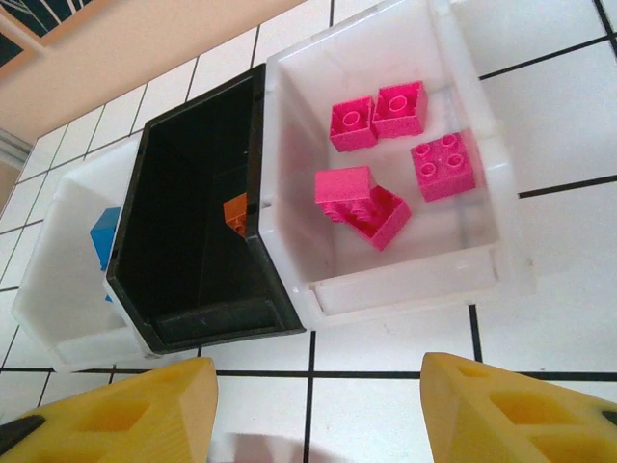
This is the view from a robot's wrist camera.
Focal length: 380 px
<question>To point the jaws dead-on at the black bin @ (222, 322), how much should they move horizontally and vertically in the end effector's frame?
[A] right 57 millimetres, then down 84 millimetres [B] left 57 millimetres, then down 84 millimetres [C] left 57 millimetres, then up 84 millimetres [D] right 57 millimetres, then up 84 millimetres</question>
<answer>[B]</answer>
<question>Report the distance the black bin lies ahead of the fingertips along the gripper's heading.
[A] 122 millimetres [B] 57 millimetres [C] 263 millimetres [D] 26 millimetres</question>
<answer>[A]</answer>
